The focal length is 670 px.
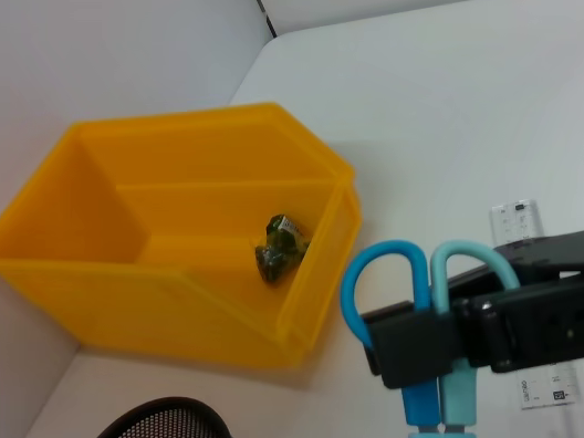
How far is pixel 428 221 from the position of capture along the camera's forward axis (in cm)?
47.1

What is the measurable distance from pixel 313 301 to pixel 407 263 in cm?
8.4

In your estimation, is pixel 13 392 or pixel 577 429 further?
pixel 13 392

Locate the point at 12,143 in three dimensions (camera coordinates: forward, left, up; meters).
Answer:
(0.472, 0.194, 0.053)

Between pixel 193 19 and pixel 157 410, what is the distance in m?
0.43

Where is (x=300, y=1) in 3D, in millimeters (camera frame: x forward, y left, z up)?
(723, -9, 230)

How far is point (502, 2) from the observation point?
62.3 centimetres

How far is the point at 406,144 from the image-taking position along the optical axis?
1.767 ft

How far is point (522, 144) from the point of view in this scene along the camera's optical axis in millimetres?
489

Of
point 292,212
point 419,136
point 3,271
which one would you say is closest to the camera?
point 3,271

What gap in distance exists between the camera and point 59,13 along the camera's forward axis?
510 millimetres

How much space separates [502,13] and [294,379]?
1.271 feet

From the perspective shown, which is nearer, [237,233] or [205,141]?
[205,141]

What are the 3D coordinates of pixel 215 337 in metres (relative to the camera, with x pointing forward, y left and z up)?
(0.402, 0.046, -0.071)

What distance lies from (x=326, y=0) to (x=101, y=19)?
26.1 cm

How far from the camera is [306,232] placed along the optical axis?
483mm

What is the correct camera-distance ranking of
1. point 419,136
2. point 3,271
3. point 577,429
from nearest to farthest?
1. point 577,429
2. point 3,271
3. point 419,136

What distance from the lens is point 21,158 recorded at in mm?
478

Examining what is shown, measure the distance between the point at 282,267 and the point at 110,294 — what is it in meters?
0.12

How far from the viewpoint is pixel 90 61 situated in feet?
1.75

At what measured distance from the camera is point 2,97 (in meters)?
0.47

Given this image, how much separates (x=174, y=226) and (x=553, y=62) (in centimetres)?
32.7
